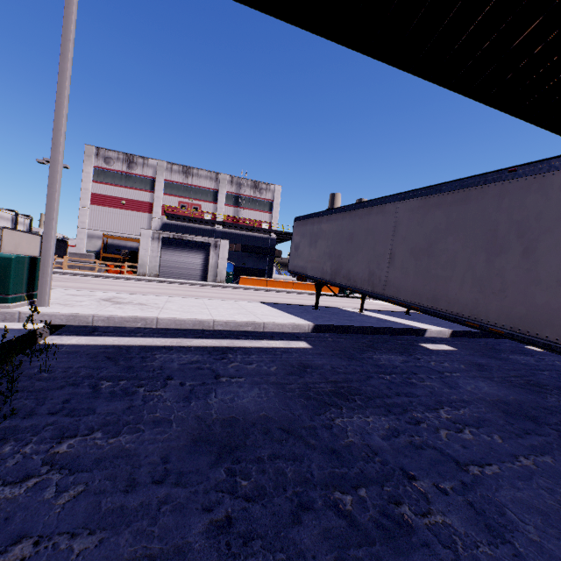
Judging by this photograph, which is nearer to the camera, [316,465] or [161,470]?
[161,470]

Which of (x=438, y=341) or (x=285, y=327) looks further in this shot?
(x=438, y=341)

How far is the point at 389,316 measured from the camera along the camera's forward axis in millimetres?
12016

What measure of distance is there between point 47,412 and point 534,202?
7.34m

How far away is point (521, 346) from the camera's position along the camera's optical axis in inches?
409

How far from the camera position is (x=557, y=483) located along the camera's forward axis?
3.11 metres

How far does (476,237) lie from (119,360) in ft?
22.5

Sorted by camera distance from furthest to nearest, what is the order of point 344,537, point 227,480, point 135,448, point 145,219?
point 145,219
point 135,448
point 227,480
point 344,537

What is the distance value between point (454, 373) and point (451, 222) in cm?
342

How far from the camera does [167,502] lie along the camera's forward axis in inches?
90.8

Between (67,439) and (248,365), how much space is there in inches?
119

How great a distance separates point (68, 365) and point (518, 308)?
7.27m

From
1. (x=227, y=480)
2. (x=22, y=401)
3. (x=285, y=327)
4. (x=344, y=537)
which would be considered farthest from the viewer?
(x=285, y=327)

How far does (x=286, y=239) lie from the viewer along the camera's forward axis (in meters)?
46.2

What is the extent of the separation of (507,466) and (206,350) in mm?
5098

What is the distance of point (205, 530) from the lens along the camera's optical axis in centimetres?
211

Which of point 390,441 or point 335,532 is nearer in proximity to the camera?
point 335,532

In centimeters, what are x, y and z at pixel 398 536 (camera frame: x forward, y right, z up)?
(225, 94, -205)

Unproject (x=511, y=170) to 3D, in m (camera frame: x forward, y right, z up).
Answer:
(4.77, 3.93, 1.87)

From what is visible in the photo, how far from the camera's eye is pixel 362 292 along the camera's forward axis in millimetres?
8352

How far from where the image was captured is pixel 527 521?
2.55 m

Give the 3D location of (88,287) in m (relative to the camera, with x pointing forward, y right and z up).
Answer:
(14.16, -9.71, -0.38)

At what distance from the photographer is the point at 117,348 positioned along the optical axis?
5.51m
